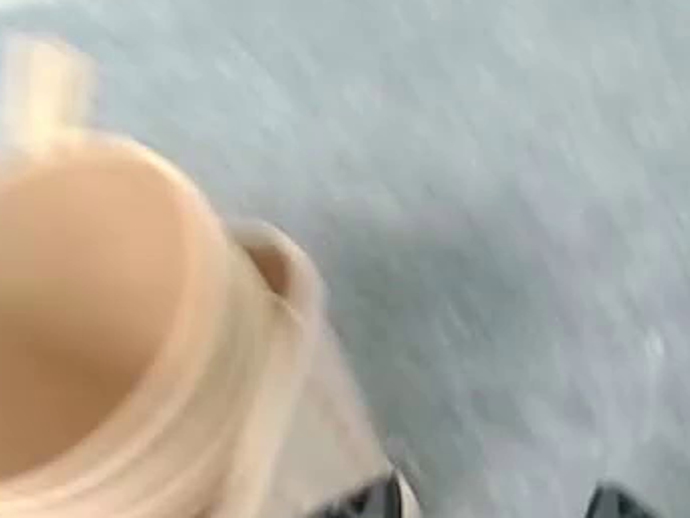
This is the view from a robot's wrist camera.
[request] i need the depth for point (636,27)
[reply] The depth is 38.4cm.
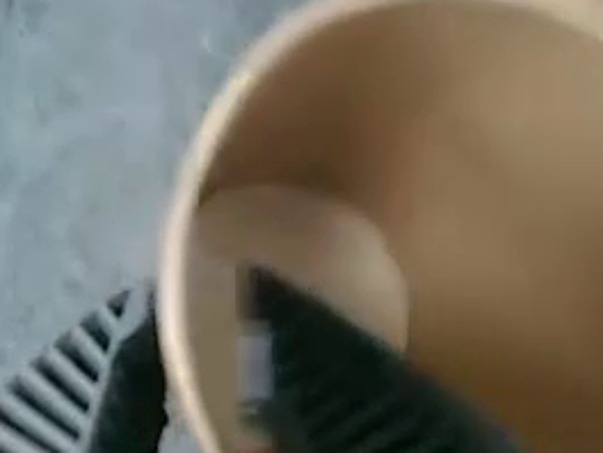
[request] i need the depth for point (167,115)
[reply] The depth is 19.0cm.
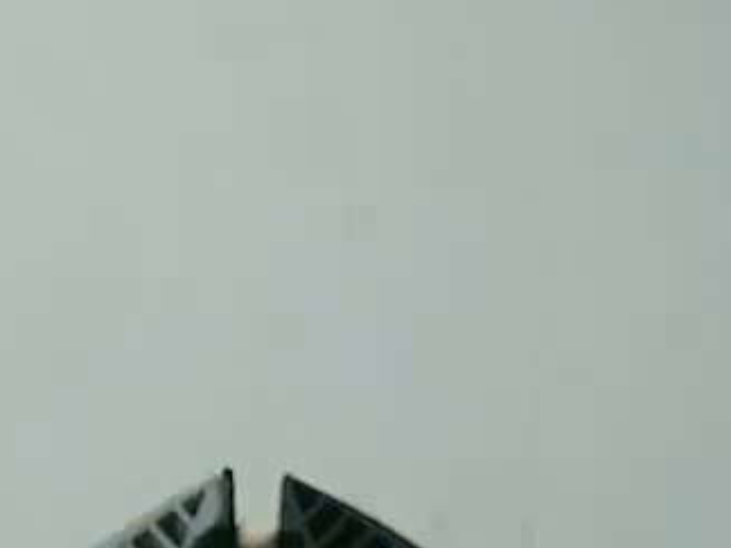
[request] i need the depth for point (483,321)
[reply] The depth is 50.5cm.
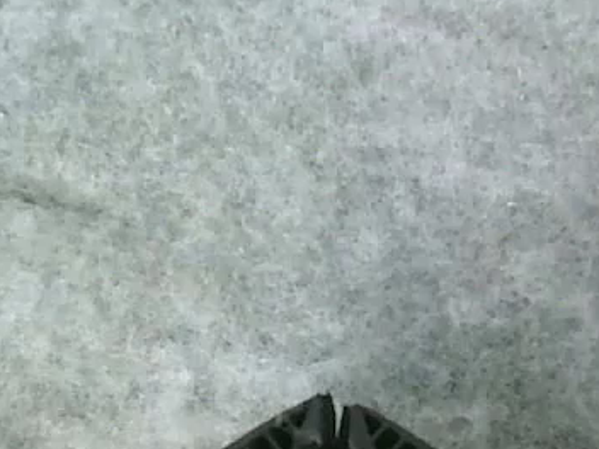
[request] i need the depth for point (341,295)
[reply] The depth is 14.4cm.
